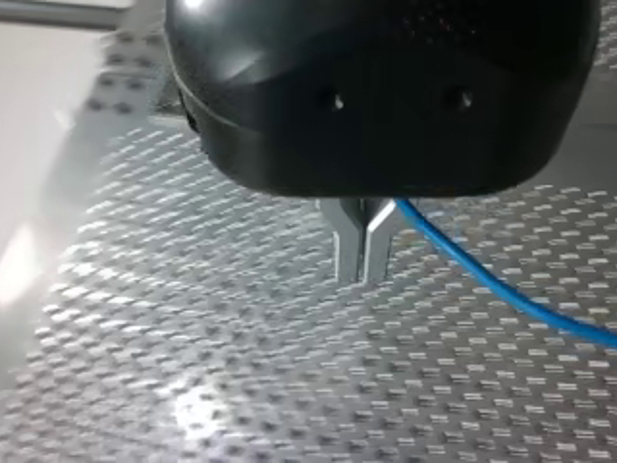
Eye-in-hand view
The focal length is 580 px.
- Need depth of the spot at x=515, y=255 from the camera. Measure in meters. Reply in plain English.
- Close to 0.442 meters.
- Need depth of the spot at x=388, y=396 from the camera. Measure in meters. Reply in plain English.
- Close to 0.400 meters.
- Need depth of the spot at x=400, y=357 from the camera. Measure in meters. Reply in plain English.
- Close to 0.413 meters.
- Need depth of the spot at x=4, y=427 from the camera. Measure in meters. Reply in plain English.
- Close to 0.424 meters.
- Need depth of the spot at x=257, y=299 from the camera. Measure in meters. Reply in plain English.
- Close to 0.449 meters.
- Need depth of the spot at x=213, y=261 from the camera. Measure in meters. Reply in plain English.
- Close to 0.472 meters.
- The spot at x=220, y=282 is how far from the camera? Measure in meters. Reply in plain English.
- Around 0.460 meters.
- Report the point-to-point distance between the spot at x=400, y=357 and the spot at x=257, y=299. Measure in meters. Reply in plain English.
- About 0.117 meters, straight-line.
